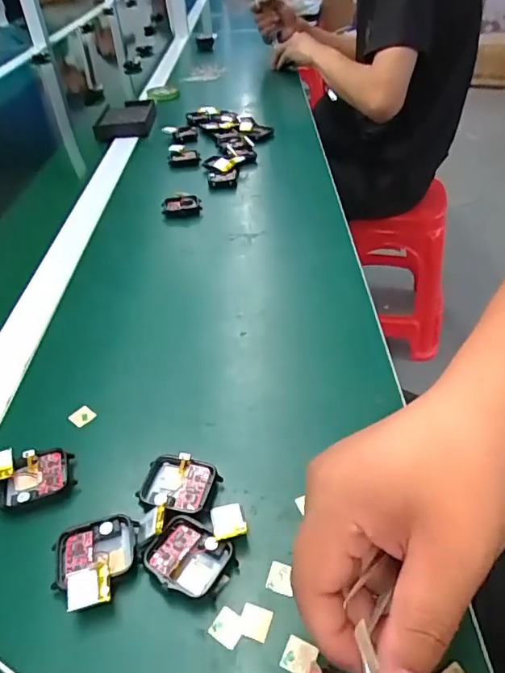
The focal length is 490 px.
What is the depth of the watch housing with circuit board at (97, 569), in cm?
27.2
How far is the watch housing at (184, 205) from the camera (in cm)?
61.1
